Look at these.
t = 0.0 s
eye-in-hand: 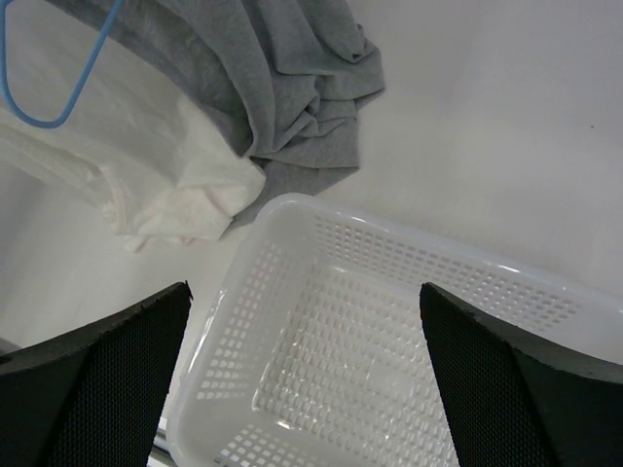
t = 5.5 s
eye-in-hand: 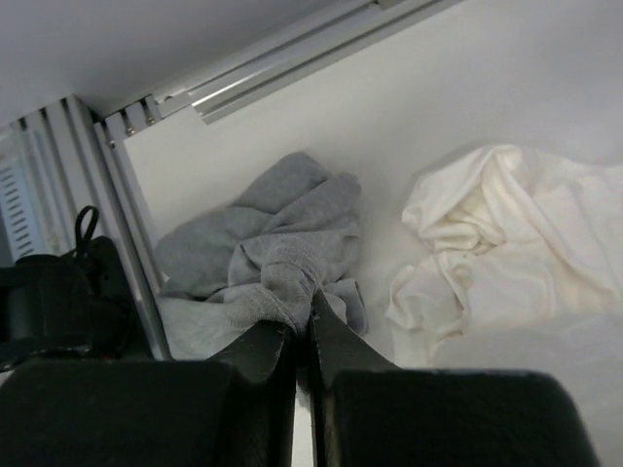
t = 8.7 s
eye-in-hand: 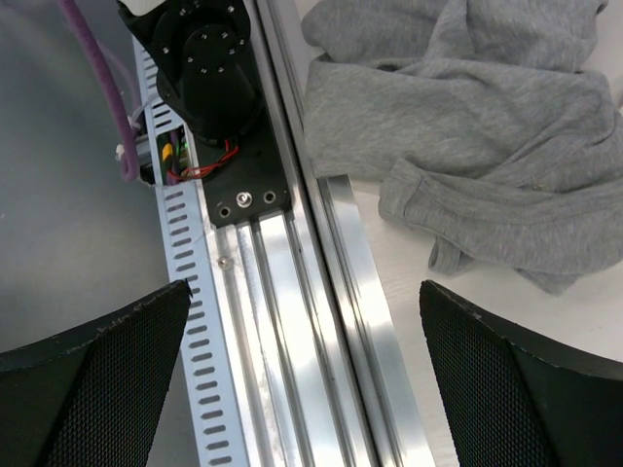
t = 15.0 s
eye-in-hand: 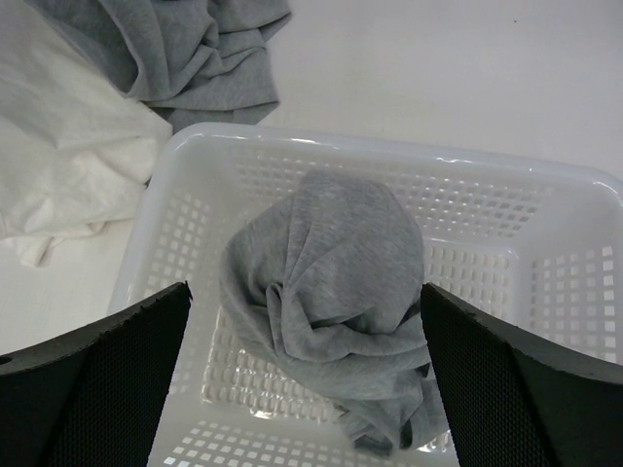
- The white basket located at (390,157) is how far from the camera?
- roughly 27.7 centimeters
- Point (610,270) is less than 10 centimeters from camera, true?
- no
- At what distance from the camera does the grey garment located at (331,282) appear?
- roughly 23.4 centimeters
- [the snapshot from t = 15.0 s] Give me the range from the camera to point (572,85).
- roughly 39.6 centimeters
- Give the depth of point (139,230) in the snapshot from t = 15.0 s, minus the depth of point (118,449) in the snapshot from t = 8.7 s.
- 18.1 centimeters
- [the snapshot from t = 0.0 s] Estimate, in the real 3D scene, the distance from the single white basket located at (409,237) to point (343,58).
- roughly 28.9 centimeters
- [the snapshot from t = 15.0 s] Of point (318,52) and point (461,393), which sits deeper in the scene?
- point (318,52)
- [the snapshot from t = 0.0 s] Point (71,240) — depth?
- roughly 52.3 centimeters
